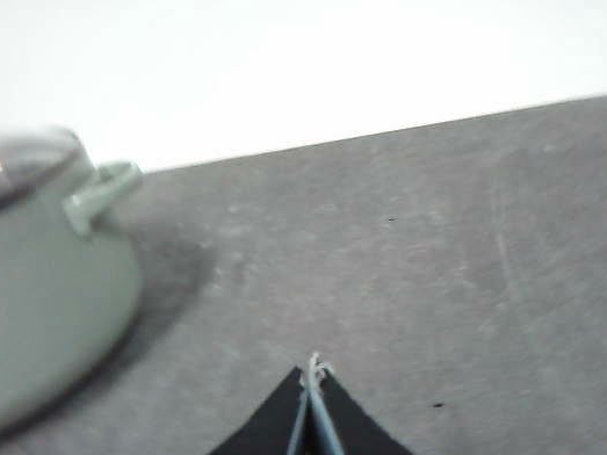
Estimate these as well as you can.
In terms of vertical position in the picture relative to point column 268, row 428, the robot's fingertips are further up.
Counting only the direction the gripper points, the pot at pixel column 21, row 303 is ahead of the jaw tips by 0.160 metres.
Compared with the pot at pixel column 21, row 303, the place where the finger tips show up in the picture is lower.
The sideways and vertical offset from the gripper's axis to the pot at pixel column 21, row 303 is 0.167 metres to the left and 0.051 metres down.
